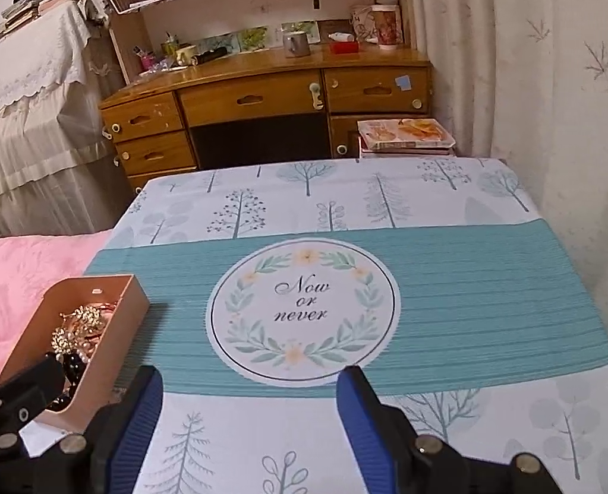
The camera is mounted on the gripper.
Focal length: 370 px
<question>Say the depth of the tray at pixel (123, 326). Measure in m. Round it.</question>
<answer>0.34 m</answer>
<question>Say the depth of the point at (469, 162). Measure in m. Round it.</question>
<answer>0.58 m</answer>
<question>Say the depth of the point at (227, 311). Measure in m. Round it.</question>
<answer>0.38 m</answer>
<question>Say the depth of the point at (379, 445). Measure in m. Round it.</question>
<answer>0.08 m</answer>
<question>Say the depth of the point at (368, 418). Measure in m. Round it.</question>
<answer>0.09 m</answer>
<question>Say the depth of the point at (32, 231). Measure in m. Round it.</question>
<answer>1.41 m</answer>
